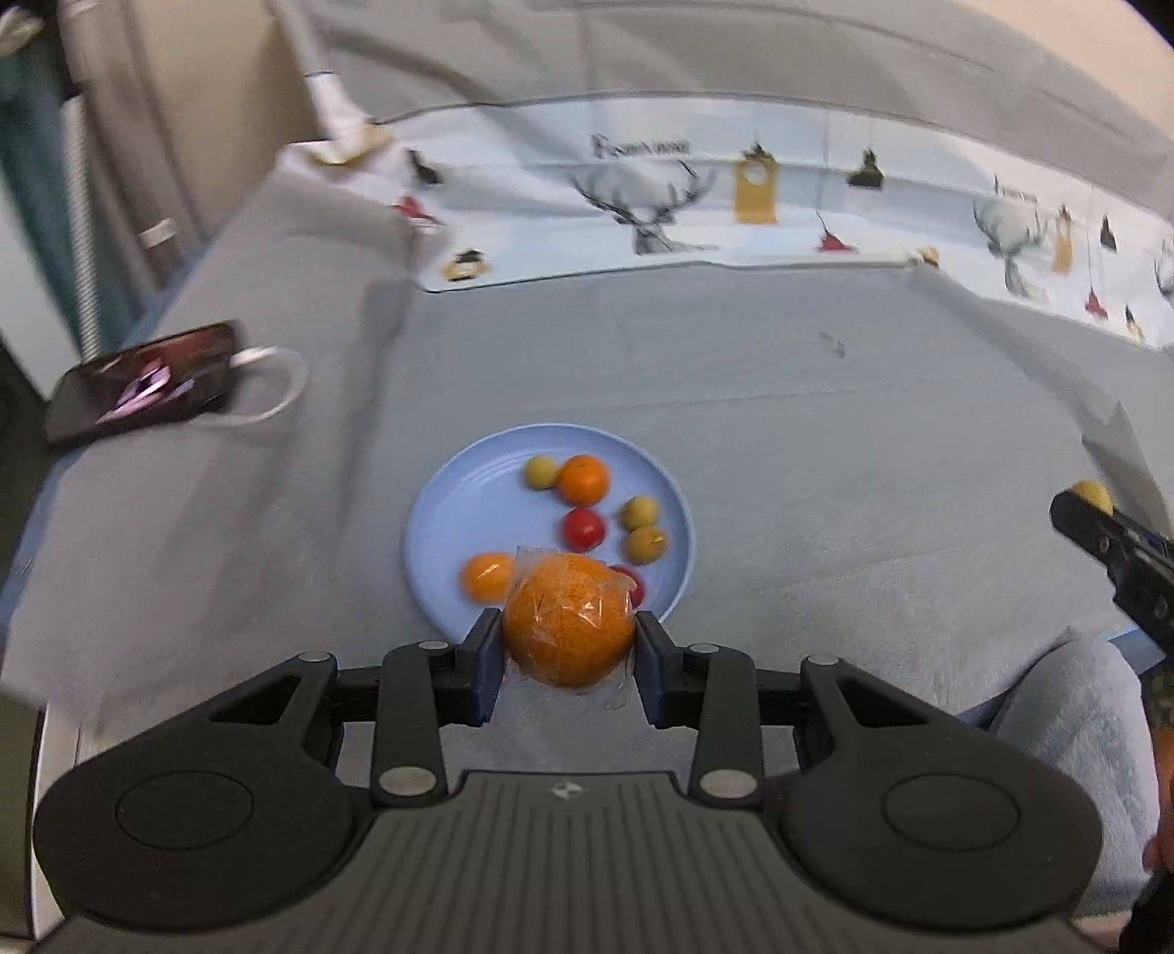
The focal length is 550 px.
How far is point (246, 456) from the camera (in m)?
0.290
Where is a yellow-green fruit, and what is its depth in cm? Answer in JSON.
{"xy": [646, 544], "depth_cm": 37.1}
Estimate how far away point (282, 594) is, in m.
0.287
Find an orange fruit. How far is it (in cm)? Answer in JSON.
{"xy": [569, 627], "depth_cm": 12.6}
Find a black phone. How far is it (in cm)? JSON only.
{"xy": [181, 376], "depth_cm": 27.0}
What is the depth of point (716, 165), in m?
0.602
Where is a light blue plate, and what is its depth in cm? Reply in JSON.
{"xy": [475, 505], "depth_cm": 40.5}
